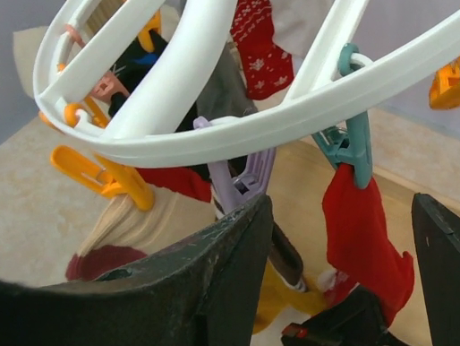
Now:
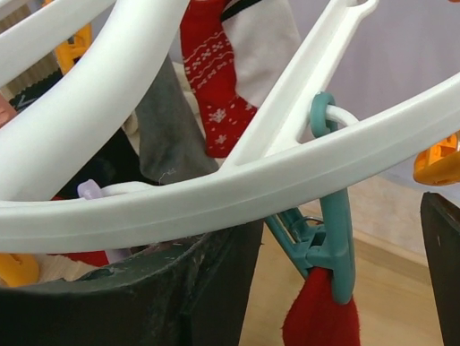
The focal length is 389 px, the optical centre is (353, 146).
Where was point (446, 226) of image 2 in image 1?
on the gripper
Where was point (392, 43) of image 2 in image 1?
out of view
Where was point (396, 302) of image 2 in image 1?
hidden
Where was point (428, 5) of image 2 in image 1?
out of view
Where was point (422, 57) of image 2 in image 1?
out of view
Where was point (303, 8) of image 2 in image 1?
out of view
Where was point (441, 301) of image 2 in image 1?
on the gripper
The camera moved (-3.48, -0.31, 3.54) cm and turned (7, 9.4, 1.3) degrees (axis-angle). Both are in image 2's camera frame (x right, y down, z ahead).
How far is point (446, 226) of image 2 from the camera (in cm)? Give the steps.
Match in image 1: it moves with the camera, so can't triangulate
Depth by eye ≈ 11.3 cm
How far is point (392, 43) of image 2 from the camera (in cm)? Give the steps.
Match in image 1: out of view, so can't triangulate
Depth by eye ≈ 58.1 cm
